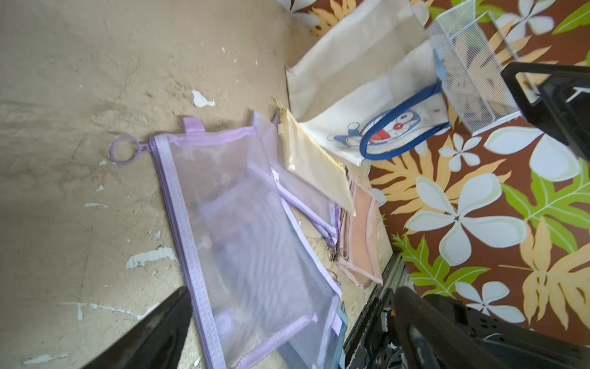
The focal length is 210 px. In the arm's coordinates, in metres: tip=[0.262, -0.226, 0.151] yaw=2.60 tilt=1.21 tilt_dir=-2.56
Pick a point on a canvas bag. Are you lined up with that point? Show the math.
Canvas bag: pixel (367, 65)
Where the gripper would land if it went straight down: (171, 305)
Gap right in the picture ≈ 0.149 m
Gap up in the picture ≈ 0.318 m
Picture right, in the arm's axes = (cos(yaw), sin(yaw)) = (cos(2.60), sin(2.60)) = (-0.857, 0.516)
Picture up, in the arm's axes = (-sin(yaw), cos(yaw)) = (-0.516, -0.857)
Move = gap right × picture right + gap up × picture up = 0.149 × (-0.857, 0.516) + 0.318 × (-0.516, -0.857) = (-0.292, -0.196) m
Target = tip + move = (0.262, -0.226) + (-0.292, -0.196) = (-0.030, -0.422) m
Length of the move = √((-0.292)² + (-0.196)²) = 0.352 m
Lined up (within 0.02 m)? 0.352 ≥ 0.02, so no
